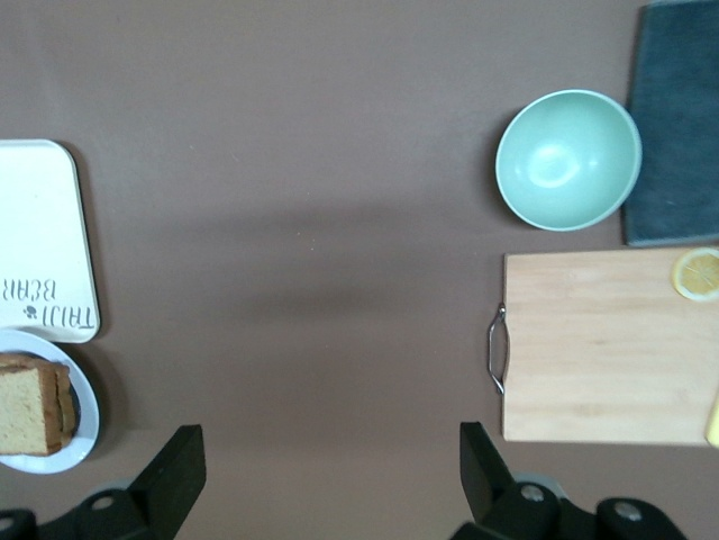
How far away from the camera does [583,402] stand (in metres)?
0.514

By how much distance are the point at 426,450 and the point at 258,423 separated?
0.228m

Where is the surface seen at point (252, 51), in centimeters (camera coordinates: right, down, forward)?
(-12.2, -24.4, 47.9)

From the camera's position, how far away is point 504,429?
1.755 ft

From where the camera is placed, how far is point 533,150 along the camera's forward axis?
456 mm

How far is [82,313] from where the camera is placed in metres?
0.583

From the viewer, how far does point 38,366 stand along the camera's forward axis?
1.798ft

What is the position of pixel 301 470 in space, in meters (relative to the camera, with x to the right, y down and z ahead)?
(-0.084, 0.276, 0.601)

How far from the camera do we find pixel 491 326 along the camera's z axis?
51.3cm

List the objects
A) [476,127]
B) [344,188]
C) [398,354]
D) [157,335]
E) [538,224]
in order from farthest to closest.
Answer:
[157,335]
[398,354]
[344,188]
[476,127]
[538,224]

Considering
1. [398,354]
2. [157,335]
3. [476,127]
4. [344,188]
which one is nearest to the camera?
[476,127]

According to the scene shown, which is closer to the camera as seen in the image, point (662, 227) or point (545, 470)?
point (662, 227)

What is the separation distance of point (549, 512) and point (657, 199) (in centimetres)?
47.2

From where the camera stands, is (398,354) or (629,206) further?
(398,354)

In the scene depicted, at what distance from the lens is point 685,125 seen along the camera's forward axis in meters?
0.440

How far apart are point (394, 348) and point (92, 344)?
16.48 inches

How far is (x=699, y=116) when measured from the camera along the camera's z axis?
43.6cm

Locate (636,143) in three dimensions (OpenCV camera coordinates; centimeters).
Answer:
(26.0, -12.2, 40.8)

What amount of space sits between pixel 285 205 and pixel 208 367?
0.807ft

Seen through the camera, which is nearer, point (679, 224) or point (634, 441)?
point (679, 224)

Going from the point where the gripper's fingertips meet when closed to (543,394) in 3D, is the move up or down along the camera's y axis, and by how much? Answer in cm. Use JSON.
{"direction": "down", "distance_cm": 8.7}

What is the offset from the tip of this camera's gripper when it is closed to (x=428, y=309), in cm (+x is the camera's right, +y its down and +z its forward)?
(9.1, -1.4, 36.0)

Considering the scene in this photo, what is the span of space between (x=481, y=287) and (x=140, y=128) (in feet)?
1.463

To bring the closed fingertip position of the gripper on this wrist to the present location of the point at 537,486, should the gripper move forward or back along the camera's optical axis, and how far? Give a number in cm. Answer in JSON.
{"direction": "back", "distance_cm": 5.9}

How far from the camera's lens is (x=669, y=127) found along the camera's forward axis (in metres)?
0.442

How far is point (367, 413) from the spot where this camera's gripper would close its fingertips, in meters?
0.422

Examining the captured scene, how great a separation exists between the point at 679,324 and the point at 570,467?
217 mm
